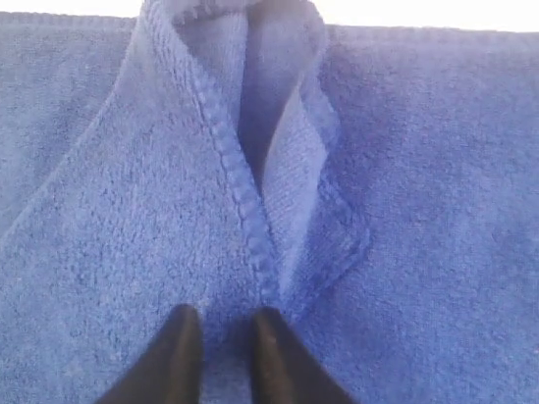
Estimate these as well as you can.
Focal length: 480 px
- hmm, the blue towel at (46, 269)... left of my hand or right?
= left
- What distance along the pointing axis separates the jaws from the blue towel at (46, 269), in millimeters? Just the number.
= 53
